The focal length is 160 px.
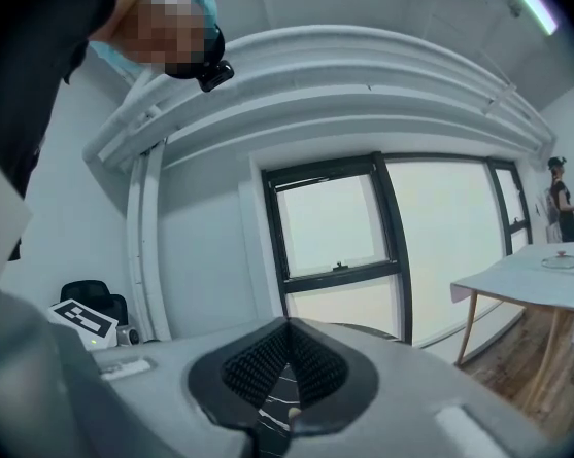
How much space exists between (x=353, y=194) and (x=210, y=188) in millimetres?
1042

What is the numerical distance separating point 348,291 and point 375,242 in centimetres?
43.5

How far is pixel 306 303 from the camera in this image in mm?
1081

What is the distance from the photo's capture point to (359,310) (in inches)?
40.53

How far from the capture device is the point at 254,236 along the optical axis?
84.4 cm

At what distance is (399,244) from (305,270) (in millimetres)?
722

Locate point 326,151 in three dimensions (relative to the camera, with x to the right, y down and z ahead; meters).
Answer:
(0.282, -0.565, 1.058)

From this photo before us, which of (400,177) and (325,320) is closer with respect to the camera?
(325,320)

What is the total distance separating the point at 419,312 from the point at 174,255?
1.922 metres

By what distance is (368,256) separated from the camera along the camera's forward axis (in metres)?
1.102

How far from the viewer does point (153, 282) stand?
0.694 meters

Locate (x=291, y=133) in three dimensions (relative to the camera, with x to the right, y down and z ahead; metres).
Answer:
(0.025, -0.618, 0.922)

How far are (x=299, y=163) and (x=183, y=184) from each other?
0.869 m

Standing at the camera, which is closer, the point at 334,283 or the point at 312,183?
the point at 334,283

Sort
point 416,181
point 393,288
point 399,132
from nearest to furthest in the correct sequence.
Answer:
1. point 399,132
2. point 393,288
3. point 416,181

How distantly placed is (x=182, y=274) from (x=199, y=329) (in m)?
0.376

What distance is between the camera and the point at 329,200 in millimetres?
1178

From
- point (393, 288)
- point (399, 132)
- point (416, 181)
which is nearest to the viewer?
point (399, 132)

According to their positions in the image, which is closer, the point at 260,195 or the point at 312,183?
the point at 260,195

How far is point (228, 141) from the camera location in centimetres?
97.9

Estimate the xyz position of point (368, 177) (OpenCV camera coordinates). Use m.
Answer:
(0.664, -0.429, 1.166)

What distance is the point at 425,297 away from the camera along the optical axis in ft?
3.139

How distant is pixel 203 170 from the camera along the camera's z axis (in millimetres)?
968
